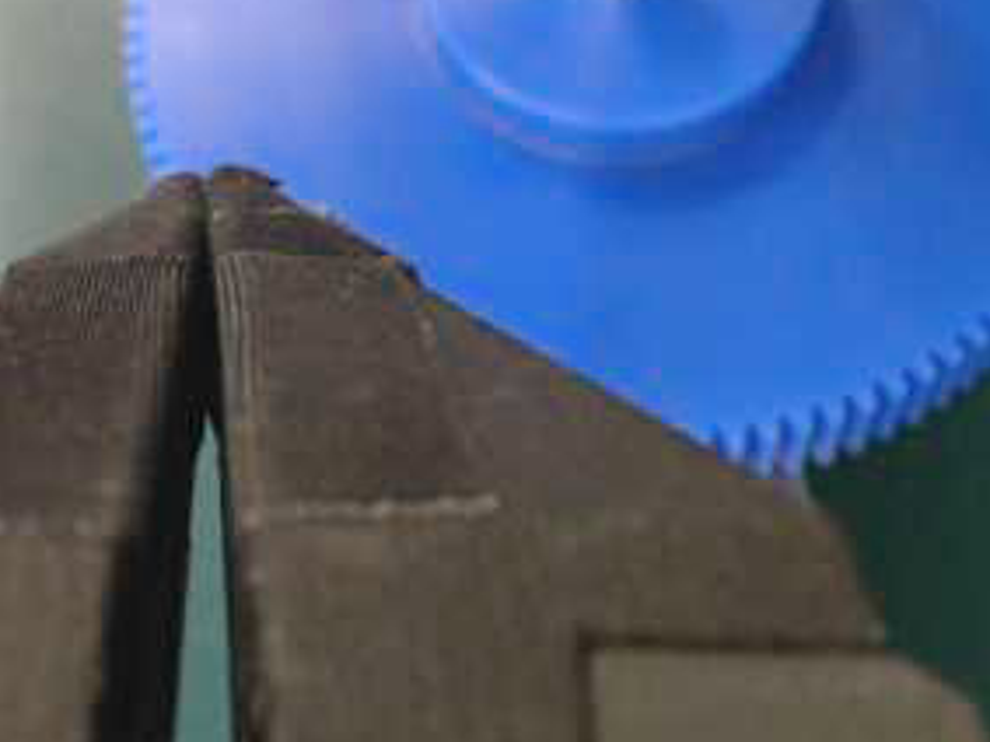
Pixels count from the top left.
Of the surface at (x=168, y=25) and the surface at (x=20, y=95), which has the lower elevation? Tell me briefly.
The surface at (x=20, y=95) is lower.
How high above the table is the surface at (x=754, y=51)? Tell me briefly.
It's 6.2 cm up.
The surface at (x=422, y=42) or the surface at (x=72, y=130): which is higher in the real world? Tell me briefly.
It's the surface at (x=422, y=42).
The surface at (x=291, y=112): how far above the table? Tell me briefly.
Its height is 5.3 cm.
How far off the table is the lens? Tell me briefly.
The camera is at 33.8 cm.
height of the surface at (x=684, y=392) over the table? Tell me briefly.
Its height is 5.2 cm.
